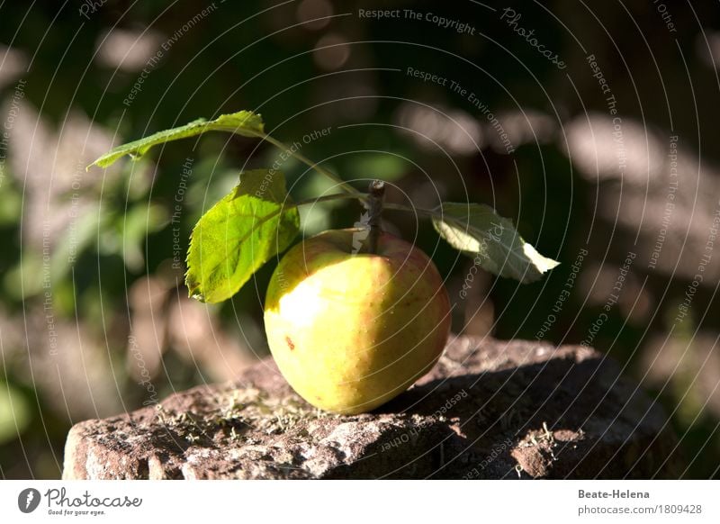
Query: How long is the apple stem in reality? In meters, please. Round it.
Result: It comes to about 0.03 meters.
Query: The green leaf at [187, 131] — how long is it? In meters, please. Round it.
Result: Roughly 0.07 meters at its longest.
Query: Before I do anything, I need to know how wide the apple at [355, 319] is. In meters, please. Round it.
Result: It's about 0.07 meters across.
